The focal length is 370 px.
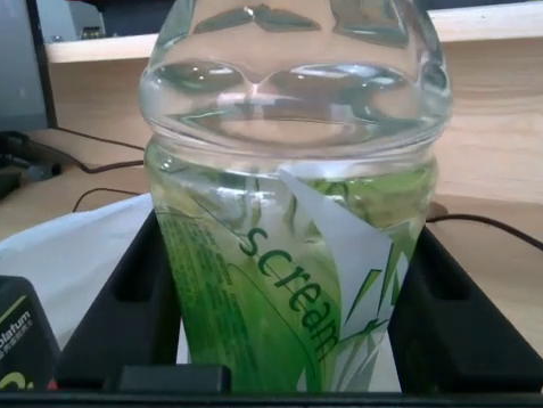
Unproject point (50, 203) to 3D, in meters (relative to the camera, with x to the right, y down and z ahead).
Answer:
(-0.268, -0.001, 0.441)

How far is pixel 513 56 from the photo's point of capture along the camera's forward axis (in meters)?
0.334

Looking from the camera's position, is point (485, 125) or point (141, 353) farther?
point (485, 125)

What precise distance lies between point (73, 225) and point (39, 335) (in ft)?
0.225

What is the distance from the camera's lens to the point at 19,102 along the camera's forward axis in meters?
0.357

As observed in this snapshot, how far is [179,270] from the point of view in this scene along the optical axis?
83 mm

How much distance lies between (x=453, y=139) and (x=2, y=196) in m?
0.534

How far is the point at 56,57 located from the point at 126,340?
38.5 cm

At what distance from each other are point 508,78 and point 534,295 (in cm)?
19.4

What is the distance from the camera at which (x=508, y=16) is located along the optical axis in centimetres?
23.8

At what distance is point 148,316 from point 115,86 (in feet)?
1.496

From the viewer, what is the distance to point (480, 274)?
291 millimetres

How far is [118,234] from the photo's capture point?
21.7 cm

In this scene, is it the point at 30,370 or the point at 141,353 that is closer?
the point at 141,353

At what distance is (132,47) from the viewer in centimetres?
33.2

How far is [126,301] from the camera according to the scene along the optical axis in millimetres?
82

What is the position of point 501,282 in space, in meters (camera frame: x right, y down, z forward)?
(0.167, 0.057, 0.281)

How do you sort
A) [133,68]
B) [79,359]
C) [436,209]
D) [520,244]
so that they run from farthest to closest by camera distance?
1. [133,68]
2. [436,209]
3. [520,244]
4. [79,359]

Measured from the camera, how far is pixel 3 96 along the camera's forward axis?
35.5 centimetres

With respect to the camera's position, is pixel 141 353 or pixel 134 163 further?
pixel 134 163

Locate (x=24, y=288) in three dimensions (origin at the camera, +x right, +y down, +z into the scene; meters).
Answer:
(-0.099, 0.034, 0.145)

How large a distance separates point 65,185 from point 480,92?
49.4 cm

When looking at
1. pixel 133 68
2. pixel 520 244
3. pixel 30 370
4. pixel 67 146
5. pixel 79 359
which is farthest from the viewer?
pixel 67 146
